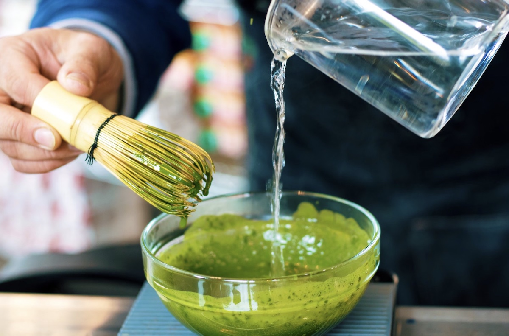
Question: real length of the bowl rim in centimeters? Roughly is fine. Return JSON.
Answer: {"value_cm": 13}

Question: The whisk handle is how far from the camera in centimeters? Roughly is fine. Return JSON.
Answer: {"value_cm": 48}

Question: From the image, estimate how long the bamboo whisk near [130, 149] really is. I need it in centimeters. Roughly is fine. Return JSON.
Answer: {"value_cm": 11}

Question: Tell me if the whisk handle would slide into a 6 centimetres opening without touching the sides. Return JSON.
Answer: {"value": true}

